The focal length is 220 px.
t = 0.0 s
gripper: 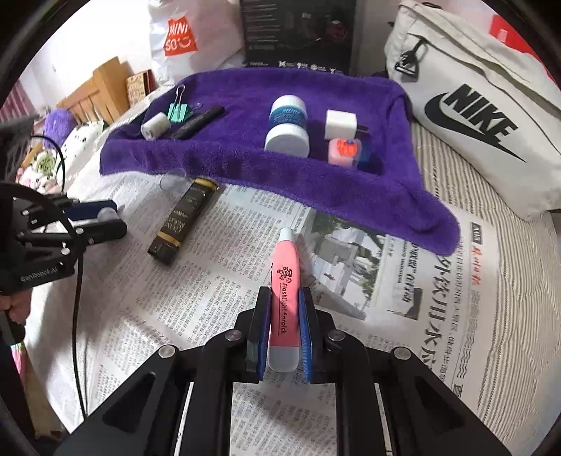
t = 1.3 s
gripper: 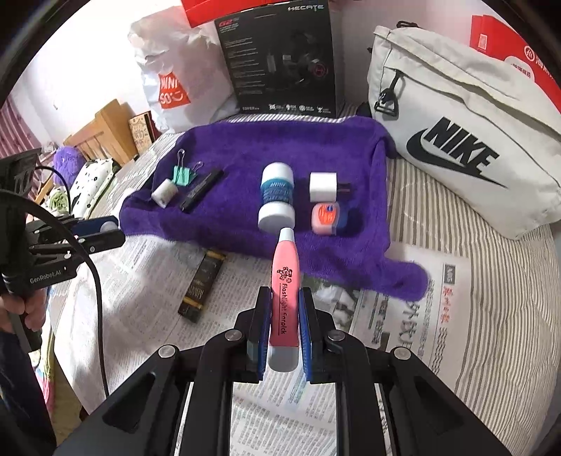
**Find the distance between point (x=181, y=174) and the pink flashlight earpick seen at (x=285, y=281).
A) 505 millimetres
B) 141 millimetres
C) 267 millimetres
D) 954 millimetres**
C) 267 millimetres

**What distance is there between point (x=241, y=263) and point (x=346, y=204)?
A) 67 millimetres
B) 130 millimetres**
B) 130 millimetres

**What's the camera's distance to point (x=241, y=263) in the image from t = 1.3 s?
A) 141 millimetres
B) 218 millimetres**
B) 218 millimetres

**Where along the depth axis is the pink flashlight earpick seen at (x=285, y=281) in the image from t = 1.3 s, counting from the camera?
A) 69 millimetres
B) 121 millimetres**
B) 121 millimetres

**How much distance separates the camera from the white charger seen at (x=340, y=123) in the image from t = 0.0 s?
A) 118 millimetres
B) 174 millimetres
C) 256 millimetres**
B) 174 millimetres

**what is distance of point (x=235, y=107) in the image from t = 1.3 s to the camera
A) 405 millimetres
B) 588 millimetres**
A) 405 millimetres

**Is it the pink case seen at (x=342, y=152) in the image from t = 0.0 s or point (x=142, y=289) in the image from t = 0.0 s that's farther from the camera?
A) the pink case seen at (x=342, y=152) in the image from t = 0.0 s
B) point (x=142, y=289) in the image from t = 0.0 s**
A) the pink case seen at (x=342, y=152) in the image from t = 0.0 s

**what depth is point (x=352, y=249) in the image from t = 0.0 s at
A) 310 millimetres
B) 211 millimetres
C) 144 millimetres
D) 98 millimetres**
C) 144 millimetres

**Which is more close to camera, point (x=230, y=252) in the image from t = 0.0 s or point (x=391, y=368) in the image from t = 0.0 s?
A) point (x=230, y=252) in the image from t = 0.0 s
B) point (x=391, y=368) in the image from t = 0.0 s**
B) point (x=391, y=368) in the image from t = 0.0 s

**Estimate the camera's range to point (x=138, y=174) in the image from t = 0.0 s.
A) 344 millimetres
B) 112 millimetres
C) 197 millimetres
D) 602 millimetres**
C) 197 millimetres

